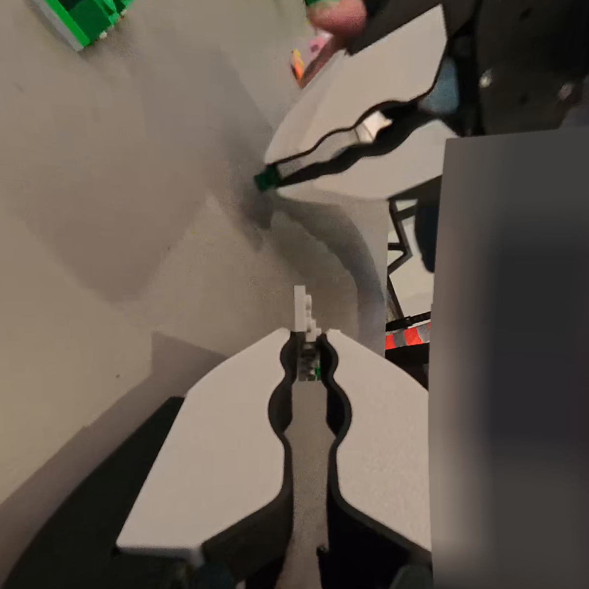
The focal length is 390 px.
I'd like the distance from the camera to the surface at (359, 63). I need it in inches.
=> Roughly 7.2 in.
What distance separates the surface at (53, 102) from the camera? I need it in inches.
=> Roughly 5.0 in.
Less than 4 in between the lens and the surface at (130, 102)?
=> No.
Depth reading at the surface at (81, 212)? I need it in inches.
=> Roughly 4.7 in.
